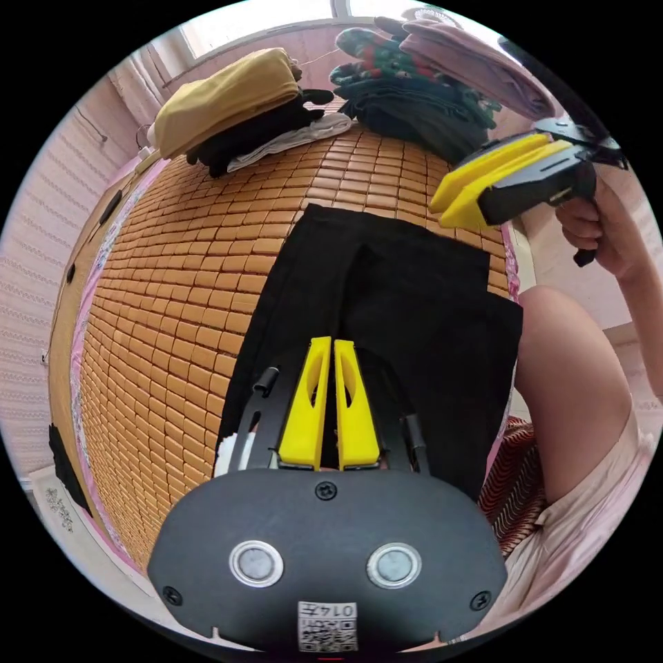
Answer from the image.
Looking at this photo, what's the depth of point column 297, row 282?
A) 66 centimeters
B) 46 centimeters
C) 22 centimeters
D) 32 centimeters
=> C
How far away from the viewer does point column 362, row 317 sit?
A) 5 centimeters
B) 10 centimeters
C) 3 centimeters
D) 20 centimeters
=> D
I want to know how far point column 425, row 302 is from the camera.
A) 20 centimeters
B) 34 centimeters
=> A
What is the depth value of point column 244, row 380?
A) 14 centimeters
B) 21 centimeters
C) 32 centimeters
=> B
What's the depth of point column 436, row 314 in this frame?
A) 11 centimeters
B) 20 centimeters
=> B
